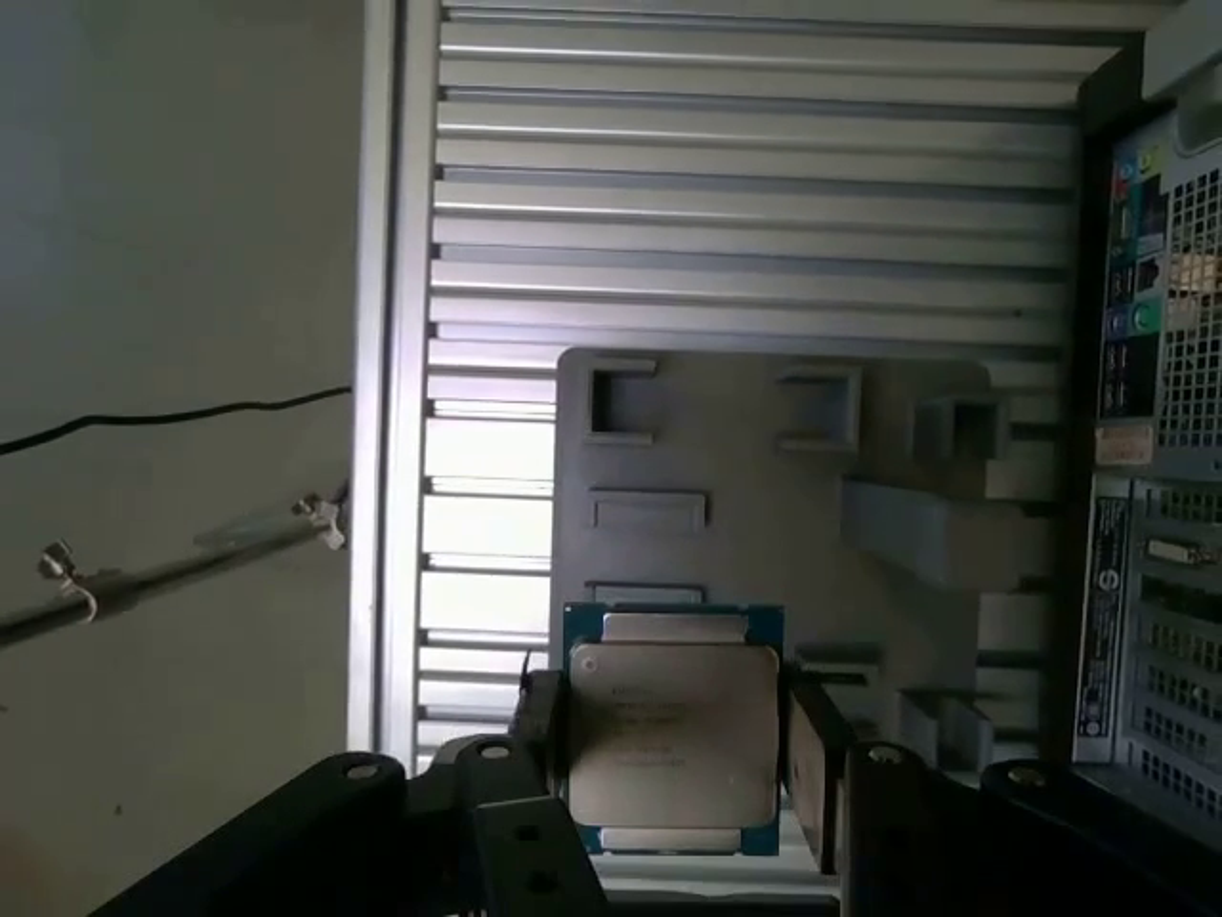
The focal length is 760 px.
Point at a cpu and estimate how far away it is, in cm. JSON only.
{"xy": [673, 717], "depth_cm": 15.5}
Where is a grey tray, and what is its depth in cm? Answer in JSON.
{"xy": [764, 440], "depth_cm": 37.8}
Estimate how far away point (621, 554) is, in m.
0.38
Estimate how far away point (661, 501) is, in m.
0.37
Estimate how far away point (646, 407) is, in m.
0.38
